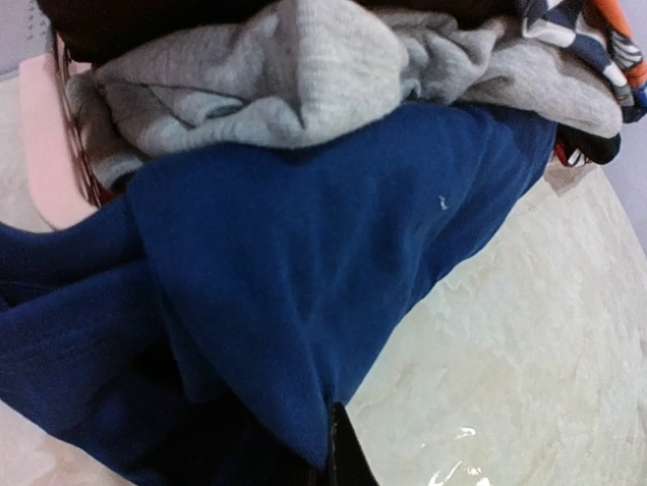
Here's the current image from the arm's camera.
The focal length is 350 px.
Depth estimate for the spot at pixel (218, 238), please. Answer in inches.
~2.4 inches.
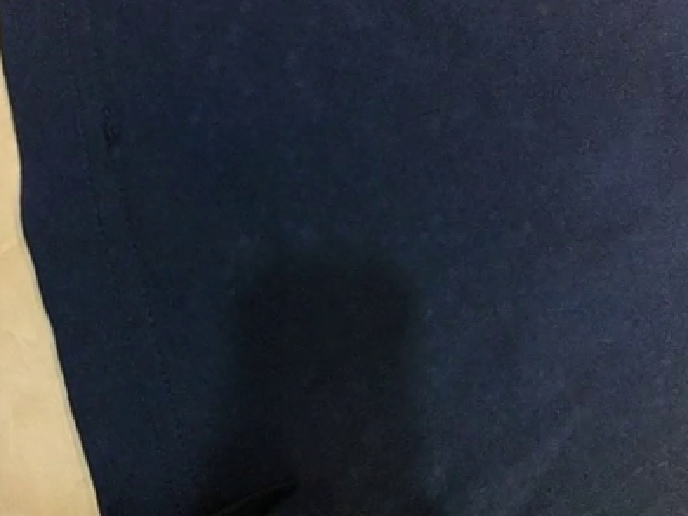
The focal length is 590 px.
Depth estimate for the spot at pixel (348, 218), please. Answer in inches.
~4.8 inches.
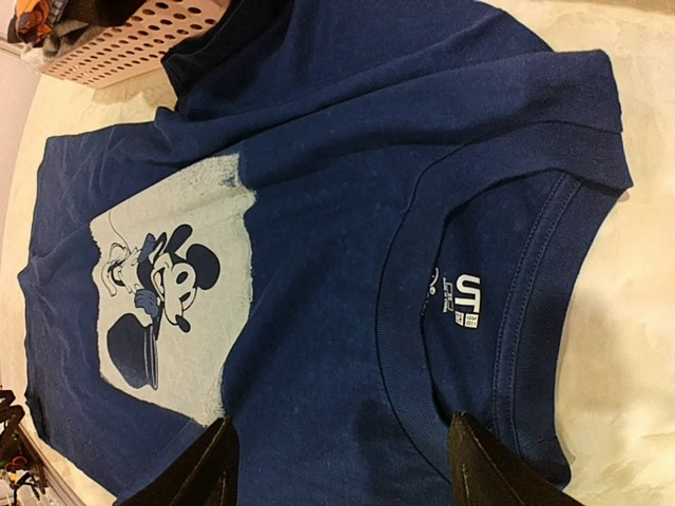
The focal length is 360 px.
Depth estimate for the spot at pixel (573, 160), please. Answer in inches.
~4.7 inches.
